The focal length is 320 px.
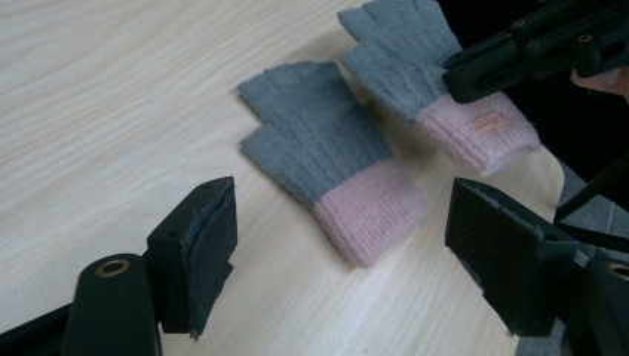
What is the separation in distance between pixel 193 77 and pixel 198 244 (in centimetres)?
19.1

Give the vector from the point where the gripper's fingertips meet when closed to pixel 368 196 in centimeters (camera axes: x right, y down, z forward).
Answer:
(2.7, 0.6, 10.6)

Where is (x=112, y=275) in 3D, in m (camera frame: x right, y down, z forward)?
(-0.039, 0.019, 0.063)

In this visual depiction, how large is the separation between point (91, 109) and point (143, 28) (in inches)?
3.07

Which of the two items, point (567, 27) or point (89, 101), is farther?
point (89, 101)

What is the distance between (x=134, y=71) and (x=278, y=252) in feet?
0.512

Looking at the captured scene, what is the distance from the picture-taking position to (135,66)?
219 mm

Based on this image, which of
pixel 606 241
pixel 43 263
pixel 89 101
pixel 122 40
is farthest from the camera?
pixel 606 241

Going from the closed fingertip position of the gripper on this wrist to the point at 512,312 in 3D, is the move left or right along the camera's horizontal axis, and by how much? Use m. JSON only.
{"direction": "right", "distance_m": 0.036}

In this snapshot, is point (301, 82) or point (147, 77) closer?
point (147, 77)

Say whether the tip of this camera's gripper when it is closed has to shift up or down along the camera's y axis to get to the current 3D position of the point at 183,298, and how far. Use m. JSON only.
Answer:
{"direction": "down", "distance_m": 0.020}

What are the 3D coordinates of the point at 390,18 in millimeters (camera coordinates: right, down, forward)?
(57, -116, 234)

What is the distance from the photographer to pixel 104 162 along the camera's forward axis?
0.609ft

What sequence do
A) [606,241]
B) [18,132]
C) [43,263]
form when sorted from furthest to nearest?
[606,241]
[18,132]
[43,263]

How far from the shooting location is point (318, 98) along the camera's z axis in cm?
25.0

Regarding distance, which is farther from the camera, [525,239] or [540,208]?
[540,208]

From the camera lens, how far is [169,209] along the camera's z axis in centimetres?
18.7

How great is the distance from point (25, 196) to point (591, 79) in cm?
29.8

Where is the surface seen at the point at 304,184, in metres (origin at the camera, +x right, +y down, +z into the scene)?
(-0.005, 0.005, 0.209)

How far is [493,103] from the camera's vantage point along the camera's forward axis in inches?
7.99

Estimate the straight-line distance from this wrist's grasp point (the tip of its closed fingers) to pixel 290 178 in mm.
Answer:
101

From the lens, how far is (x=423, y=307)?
21.5 centimetres

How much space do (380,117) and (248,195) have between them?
0.137 metres

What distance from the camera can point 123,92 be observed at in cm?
20.8

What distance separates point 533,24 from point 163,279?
0.228 metres

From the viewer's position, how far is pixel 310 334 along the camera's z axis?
0.184 m

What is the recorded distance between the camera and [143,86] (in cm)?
21.4
